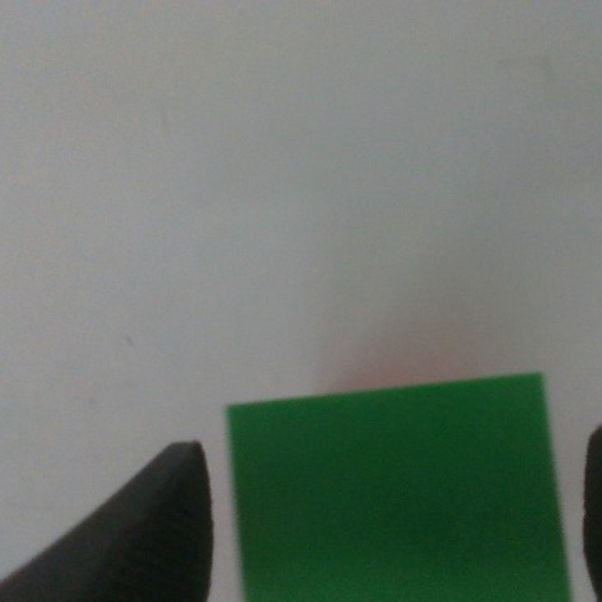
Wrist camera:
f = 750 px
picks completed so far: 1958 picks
Input: Tell me the up/down offset of the green cube seen at <397, 490> relative to the end effector's line of sight in the wrist image. Measure in cm.
Output: 0.4 down
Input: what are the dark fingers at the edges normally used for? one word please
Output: gripping
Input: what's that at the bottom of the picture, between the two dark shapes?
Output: it's a plain green block with a flat, square-looking face.
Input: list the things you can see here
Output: green block, two dark gripper fingers, pale surface
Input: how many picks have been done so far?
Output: 1958 picks
Input: Which side of the fingers is the green cube seen at <397, 490> on, and how far over? Measure in cm.
Output: 0.2 left
